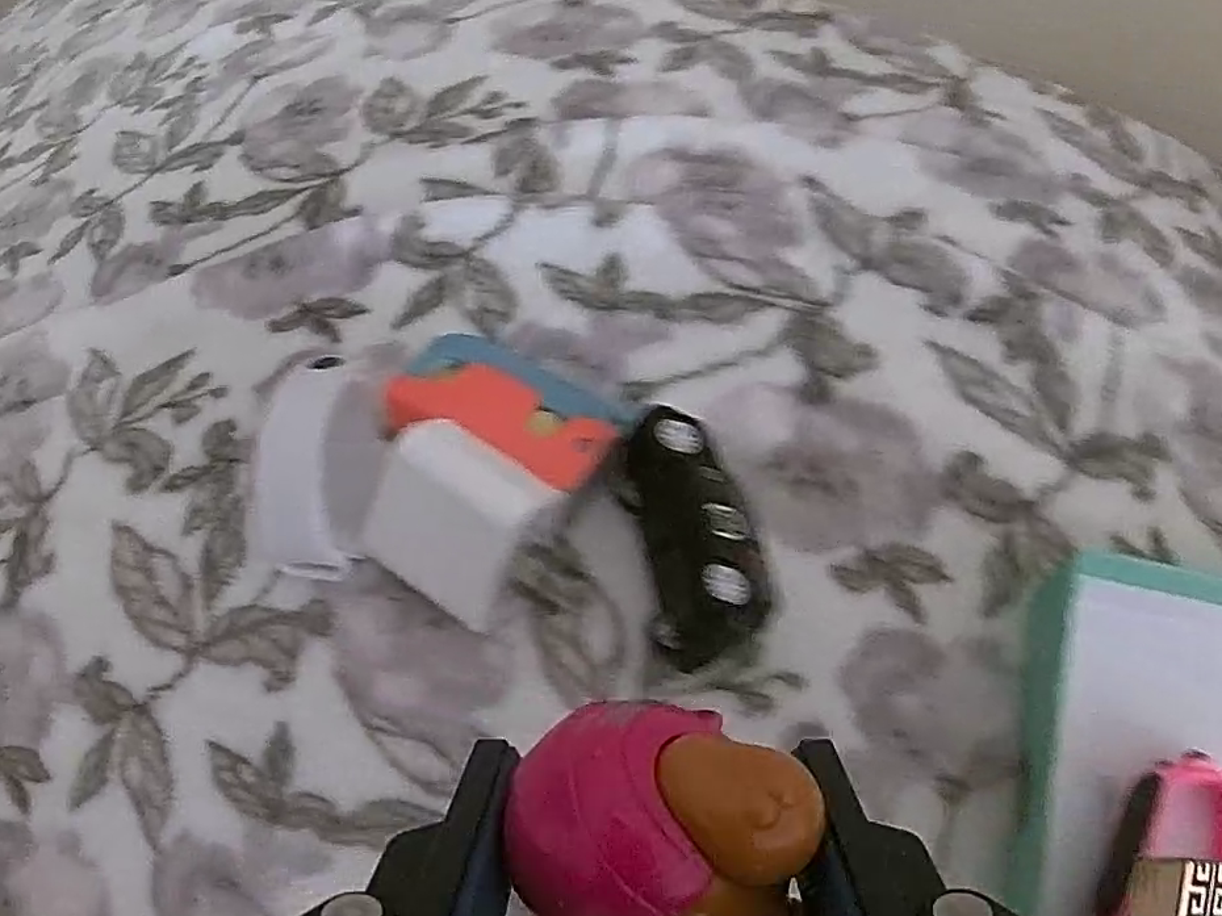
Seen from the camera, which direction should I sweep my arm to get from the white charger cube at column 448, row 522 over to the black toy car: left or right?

right

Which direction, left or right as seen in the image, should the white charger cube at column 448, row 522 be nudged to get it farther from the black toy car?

left

